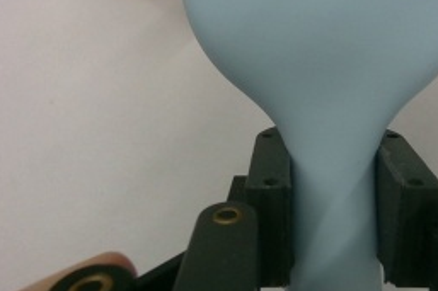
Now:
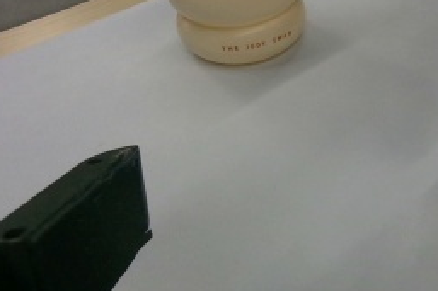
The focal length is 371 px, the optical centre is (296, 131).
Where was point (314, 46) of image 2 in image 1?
out of view
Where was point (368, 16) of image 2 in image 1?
out of view
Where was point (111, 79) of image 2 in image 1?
[47, 23]
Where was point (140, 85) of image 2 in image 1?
[80, 27]
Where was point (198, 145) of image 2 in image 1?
[154, 86]
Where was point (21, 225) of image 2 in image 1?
on the gripper
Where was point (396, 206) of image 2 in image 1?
hidden
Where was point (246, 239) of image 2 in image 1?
[217, 177]
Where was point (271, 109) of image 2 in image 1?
hidden
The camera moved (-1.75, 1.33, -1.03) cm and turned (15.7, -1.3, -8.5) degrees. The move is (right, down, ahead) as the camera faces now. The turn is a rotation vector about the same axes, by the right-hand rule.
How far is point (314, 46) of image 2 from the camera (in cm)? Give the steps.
Match in image 1: out of view, so can't triangulate
Depth by eye: about 30.3 cm
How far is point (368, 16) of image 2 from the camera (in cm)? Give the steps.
Match in image 1: out of view, so can't triangulate
Depth by eye: about 33.4 cm
